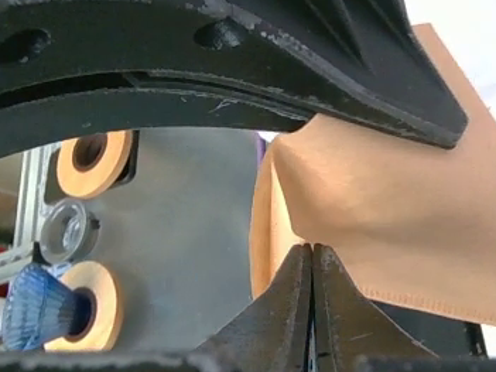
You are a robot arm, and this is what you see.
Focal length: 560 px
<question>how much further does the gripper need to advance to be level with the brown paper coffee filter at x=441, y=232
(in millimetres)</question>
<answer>roughly 7 millimetres</answer>
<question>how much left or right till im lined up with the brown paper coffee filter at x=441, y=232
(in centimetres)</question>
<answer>right by 3.6 centimetres</answer>
